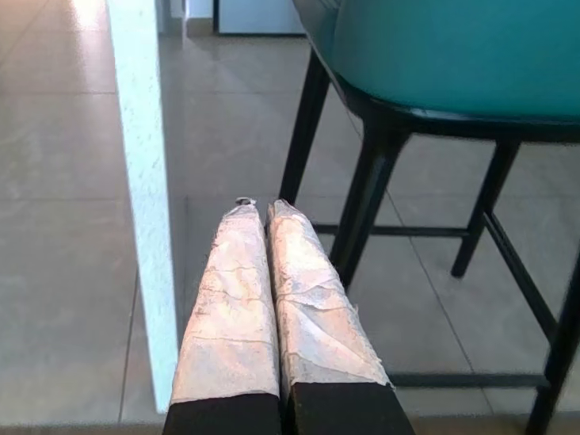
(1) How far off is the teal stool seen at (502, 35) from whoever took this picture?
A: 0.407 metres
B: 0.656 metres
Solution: A
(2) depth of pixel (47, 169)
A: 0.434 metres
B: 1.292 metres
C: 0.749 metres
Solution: B
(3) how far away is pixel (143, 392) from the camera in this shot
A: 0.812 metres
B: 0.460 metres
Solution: A
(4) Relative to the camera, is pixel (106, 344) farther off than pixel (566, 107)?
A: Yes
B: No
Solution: A
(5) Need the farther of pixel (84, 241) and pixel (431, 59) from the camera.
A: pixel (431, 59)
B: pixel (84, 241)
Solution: B
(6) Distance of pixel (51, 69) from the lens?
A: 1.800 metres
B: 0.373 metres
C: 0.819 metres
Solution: A
